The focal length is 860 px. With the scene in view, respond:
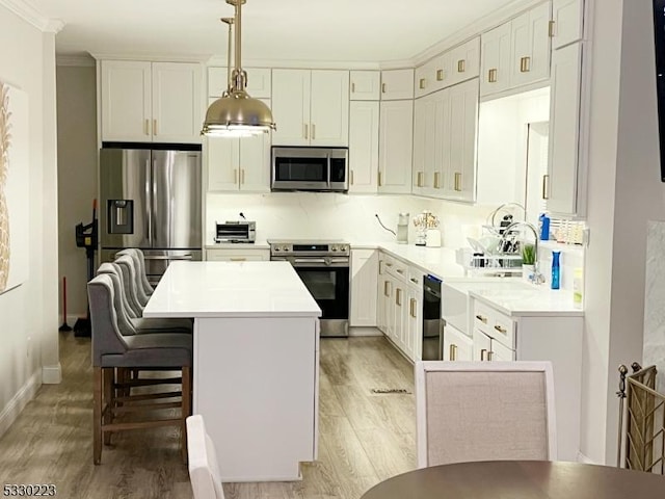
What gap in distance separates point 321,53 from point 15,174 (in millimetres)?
3302

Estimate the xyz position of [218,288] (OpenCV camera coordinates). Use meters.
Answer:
(-0.68, 0.23, 5.12)

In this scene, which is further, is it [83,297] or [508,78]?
[83,297]

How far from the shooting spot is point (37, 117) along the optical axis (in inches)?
237

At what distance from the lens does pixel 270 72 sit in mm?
8172

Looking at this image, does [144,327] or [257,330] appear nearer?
[257,330]

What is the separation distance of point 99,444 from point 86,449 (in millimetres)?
306

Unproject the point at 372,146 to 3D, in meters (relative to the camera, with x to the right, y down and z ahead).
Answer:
(0.39, -1.00, 8.34)

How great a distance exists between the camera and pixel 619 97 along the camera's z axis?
3.95 metres

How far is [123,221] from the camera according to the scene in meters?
7.77

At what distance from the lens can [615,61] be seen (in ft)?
13.1

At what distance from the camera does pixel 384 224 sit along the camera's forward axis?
345 inches

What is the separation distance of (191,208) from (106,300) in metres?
3.55

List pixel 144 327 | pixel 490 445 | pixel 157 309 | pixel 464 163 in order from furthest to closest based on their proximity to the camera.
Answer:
1. pixel 464 163
2. pixel 144 327
3. pixel 157 309
4. pixel 490 445

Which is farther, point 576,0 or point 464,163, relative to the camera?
point 464,163

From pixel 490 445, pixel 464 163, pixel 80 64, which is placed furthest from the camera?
pixel 80 64

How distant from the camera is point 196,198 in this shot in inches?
309

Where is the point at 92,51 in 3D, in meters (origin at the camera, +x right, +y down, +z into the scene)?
(-2.16, -1.78, 7.72)

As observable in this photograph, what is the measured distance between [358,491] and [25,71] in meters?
3.53

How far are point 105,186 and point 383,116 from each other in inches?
106

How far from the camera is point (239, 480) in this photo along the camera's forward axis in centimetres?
430

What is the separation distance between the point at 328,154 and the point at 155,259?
191cm

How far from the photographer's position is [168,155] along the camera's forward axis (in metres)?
7.79
